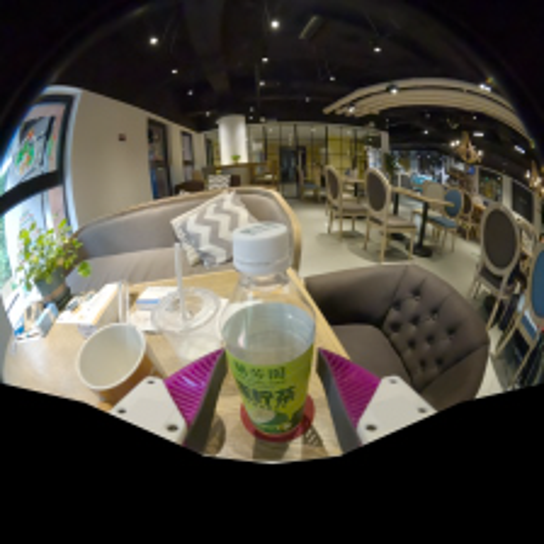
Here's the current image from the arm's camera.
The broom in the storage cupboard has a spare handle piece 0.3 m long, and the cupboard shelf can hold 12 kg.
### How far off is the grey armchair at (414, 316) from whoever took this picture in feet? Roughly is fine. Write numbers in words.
Two feet.

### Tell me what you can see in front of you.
I see a café-style room with a wooden table holding cups, a capped bottle and a potted plant, with a sofa, a tufted armchair and more tables and chairs around it.

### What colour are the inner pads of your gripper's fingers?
The inner pads of my gripper's fingers are purple.

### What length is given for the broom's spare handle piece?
0.3 m

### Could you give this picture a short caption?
A robot gripper reaches over a café table towards a cup with a green label.

